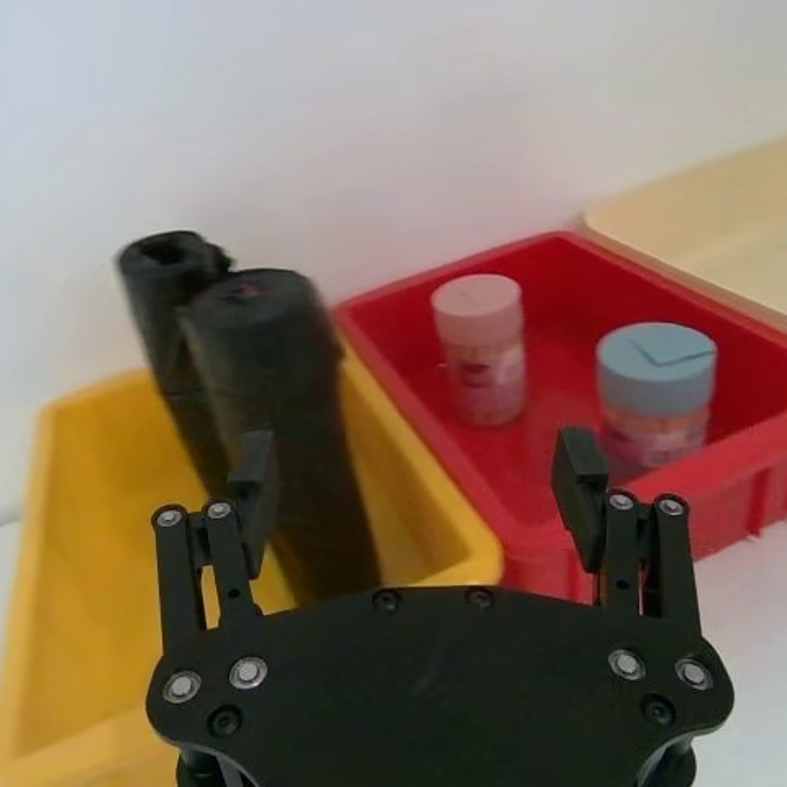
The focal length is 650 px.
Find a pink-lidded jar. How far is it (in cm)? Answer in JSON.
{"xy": [476, 307], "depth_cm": 37.3}
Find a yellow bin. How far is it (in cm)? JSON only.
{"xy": [82, 646], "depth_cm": 29.0}
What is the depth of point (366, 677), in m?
0.10
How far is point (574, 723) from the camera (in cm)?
9.7
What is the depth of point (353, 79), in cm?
37.2
